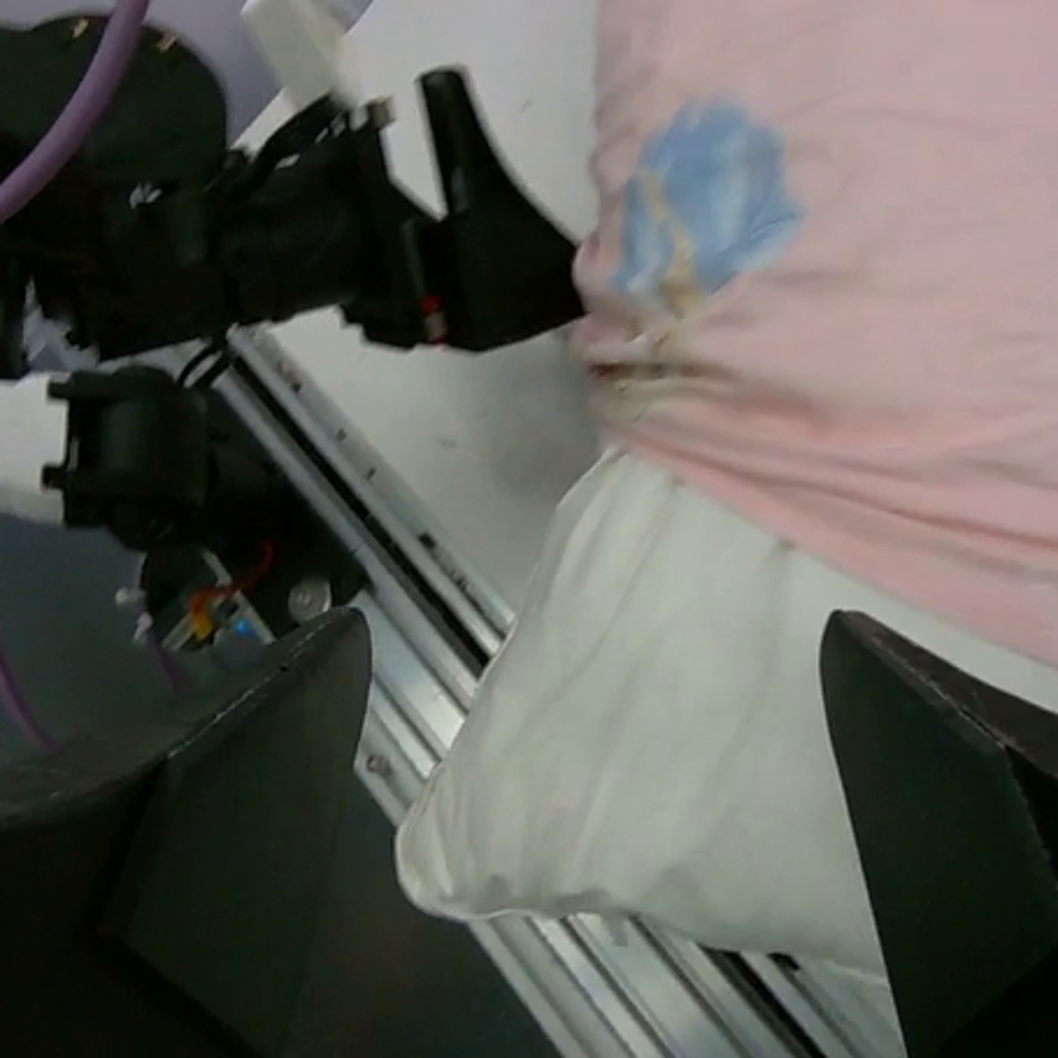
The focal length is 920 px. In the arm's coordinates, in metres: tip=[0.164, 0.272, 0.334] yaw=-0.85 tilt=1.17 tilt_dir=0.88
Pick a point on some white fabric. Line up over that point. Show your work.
White fabric: pixel (670, 731)
Spot straight below the gripper: (743, 682)
Offset right in the image ≈ -0.025 m
Offset up in the image ≈ -0.014 m
Image right, in the arm's axes = (cos(yaw), sin(yaw)) = (cos(-0.85), sin(-0.85)) = (0.660, -0.751)
Image up, in the arm's axes = (-sin(yaw), cos(yaw)) = (0.751, 0.660)
Move = offset right · image right + offset up · image up = -0.025 · (0.660, -0.751) + (-0.014) · (0.751, 0.660) = (-0.027, 0.010) m
Goal = tip + move = (0.164, 0.272) + (-0.027, 0.010) = (0.137, 0.282) m
Distance to move = √((-0.027)² + 0.010²) = 0.029 m
Lined up already (within 0.02 m)? 0.029 ≥ 0.02, so no
